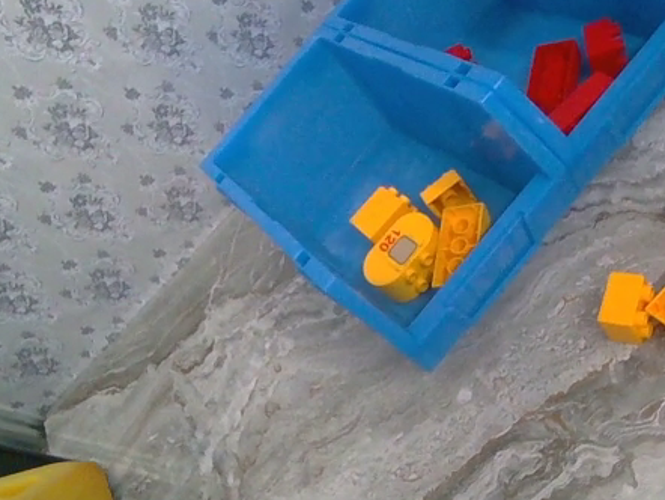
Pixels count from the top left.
Input: Looking at the blue bin at pixel x=357, y=118 and the orange-yellow brick at pixel x=623, y=318, which would be longer if you measured them in real life?
Output: The blue bin.
Input: Picture the camera frozen in place: which way must the orange-yellow brick at pixel x=623, y=318 move to reach the horizontal centre of the image?
Output: Left.
Input: Reply with right or left: which side of the blue bin at pixel x=357, y=118 is the orange-yellow brick at pixel x=623, y=318 on in the image?
Output: Right.
Input: In this wrist-camera image, is the orange-yellow brick at pixel x=623, y=318 closer to the camera than the blue bin at pixel x=357, y=118 or farther from it?
Output: Closer.
Input: which way does the orange-yellow brick at pixel x=623, y=318 move in the image to get to the blue bin at pixel x=357, y=118, up or down?
Output: Up.
